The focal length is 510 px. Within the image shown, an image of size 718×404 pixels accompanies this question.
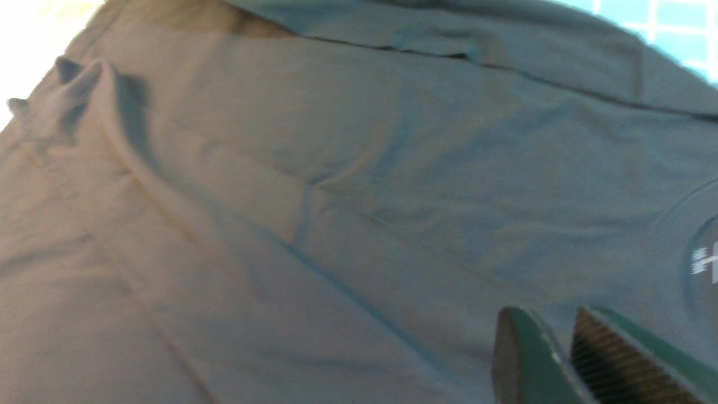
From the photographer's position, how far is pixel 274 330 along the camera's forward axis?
364 mm

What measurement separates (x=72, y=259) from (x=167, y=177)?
0.323ft

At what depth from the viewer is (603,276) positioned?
14.03 inches

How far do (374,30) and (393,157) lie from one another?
15.0 cm

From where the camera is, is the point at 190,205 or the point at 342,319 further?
the point at 190,205

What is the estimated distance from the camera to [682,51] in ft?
1.456

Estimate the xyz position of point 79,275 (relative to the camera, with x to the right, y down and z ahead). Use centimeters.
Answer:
(-23.0, 5.1, 40.6)

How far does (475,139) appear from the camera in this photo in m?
0.424

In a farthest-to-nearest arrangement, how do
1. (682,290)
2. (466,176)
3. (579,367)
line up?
(466,176)
(682,290)
(579,367)

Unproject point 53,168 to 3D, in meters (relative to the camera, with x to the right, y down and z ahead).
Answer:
(-0.288, -0.039, 0.465)

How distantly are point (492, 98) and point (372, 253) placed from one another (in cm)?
17.6

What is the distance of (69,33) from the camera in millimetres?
559

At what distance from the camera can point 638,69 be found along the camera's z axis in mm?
434

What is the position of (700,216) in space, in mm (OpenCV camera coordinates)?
(239, 4, 368)

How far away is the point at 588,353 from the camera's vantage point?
0.098 meters

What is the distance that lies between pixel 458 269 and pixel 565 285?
74mm

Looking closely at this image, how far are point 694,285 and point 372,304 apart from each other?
0.722 ft

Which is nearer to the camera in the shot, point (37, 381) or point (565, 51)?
point (37, 381)

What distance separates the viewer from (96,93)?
501 mm

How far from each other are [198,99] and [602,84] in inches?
14.20

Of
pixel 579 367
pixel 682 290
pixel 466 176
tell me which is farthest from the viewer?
pixel 466 176

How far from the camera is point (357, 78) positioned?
471 millimetres
